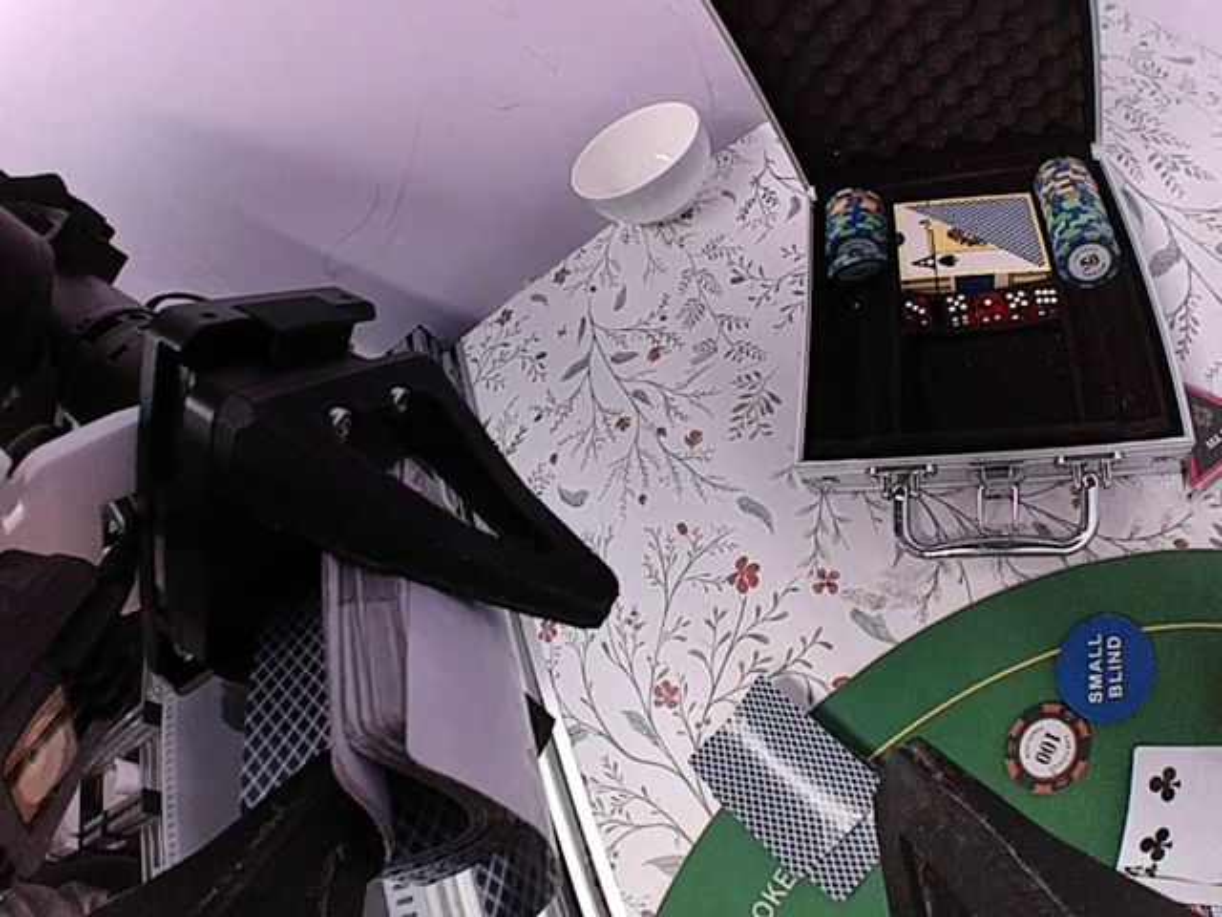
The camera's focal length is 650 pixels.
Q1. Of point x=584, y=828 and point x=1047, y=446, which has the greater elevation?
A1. Point x=1047, y=446.

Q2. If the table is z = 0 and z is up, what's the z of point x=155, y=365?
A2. 29.3 centimeters.

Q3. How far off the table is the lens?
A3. 31.7 centimeters.

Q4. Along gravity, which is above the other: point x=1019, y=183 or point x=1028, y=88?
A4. Point x=1028, y=88.

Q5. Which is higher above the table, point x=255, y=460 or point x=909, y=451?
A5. Point x=255, y=460.

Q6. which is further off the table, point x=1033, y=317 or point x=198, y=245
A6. Point x=198, y=245.

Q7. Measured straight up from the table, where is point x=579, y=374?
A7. 0.0 centimeters.

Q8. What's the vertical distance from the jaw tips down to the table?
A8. 22.4 centimeters.

